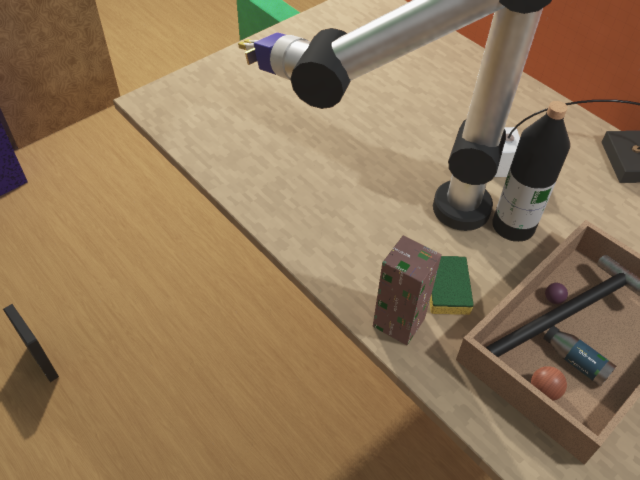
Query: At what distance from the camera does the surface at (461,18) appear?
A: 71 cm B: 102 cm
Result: B
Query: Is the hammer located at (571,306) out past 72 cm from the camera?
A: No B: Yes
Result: B
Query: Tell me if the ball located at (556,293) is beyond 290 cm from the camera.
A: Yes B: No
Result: B
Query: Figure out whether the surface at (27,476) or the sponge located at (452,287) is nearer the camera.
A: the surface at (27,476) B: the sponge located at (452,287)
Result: B
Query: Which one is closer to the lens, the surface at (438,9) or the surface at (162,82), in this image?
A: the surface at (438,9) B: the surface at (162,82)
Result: A
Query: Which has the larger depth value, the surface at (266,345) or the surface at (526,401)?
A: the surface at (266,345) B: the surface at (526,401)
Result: A
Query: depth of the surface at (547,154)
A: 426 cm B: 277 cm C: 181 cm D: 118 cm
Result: D
